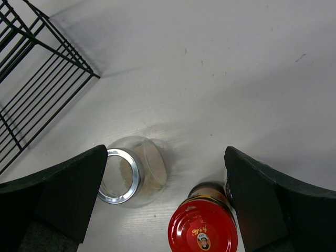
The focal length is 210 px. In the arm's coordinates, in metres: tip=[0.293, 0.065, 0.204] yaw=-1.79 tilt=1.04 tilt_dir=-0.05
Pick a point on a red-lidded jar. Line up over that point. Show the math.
Red-lidded jar: at (202, 226)
Going straight down, the gripper lands at: (201, 153)
Gap right in the image ≈ 0.019 m
Gap up in the image ≈ -0.070 m
Image right, in the arm's axes = (cos(yaw), sin(yaw)) = (cos(-1.79), sin(-1.79)) = (-0.217, -0.976)
Image up, in the arm's axes = (-sin(yaw), cos(yaw)) = (0.976, -0.217)
Move = gap right × image right + gap up × image up = 0.019 × (-0.217, -0.976) + (-0.070) × (0.976, -0.217) = (-0.072, -0.003) m
Goal = tip + move = (0.293, 0.065) + (-0.072, -0.003) = (0.221, 0.062) m
Distance to move = √((-0.072)² + (-0.003)²) = 0.072 m
Lined up to begin with (within 0.02 m)? 0.072 ≥ 0.02, so no
